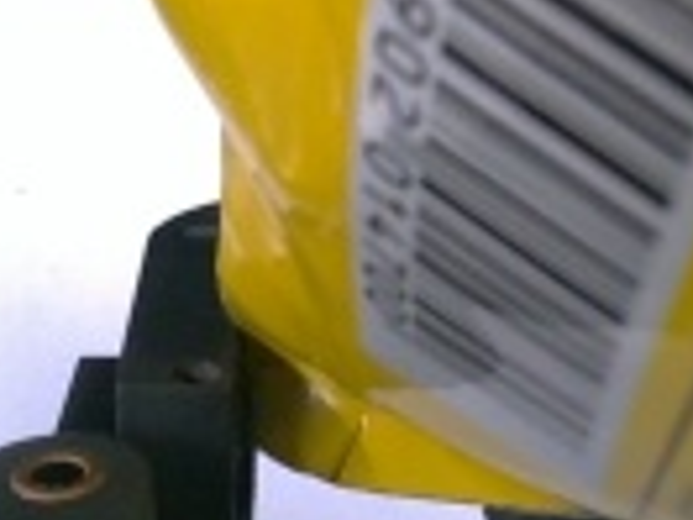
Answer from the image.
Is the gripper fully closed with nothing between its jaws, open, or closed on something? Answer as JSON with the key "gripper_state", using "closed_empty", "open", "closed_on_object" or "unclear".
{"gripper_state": "unclear"}

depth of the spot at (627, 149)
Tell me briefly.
Estimated at 6.2 cm.

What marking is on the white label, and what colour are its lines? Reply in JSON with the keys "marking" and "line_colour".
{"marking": "barcode with printed digits", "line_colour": "black"}

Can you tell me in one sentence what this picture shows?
A shiny yellow package with a white barcode label is seen up close beside dark gripper parts, against a bright, pale background.

